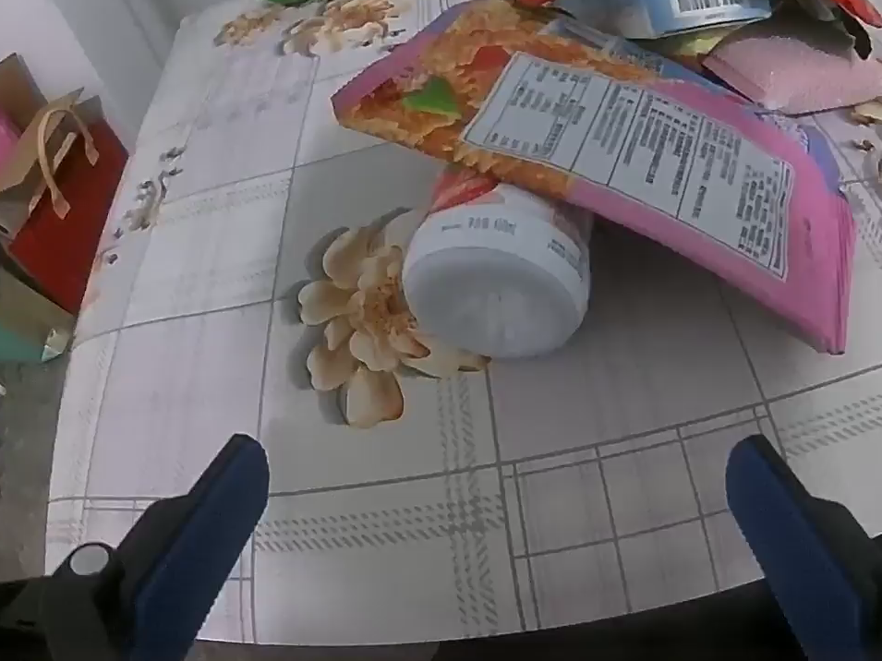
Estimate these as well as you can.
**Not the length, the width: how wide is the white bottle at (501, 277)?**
Close to 62 mm.

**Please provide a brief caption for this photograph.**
Gripper facing items on a table

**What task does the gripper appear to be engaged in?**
The open gripper appears to be approaching the items on the table, possibly to pick one up.

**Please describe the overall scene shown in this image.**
A table with a floral and plaid-patterned covering holds a white container lying on its side, a pink and orange food packet resting over it, and further packaged items behind. Two dark blue gripper fingers extend into the view from the lower corners. A red bag or box with a handle is visible to the left of the table.

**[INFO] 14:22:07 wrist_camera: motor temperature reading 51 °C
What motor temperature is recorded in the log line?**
51 °C

